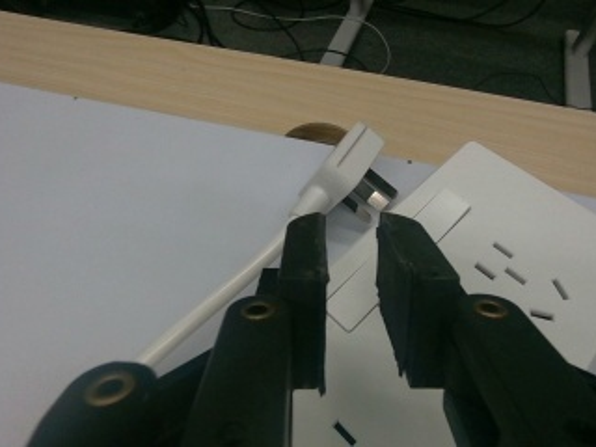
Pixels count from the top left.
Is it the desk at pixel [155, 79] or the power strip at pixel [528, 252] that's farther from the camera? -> The desk
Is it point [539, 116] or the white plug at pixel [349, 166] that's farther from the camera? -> Point [539, 116]
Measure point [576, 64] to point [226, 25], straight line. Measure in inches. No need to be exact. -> 46 inches
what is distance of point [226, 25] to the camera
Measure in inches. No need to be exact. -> 58 inches
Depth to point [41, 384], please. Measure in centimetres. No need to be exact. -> 15 centimetres
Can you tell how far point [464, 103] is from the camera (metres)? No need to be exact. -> 0.26 metres
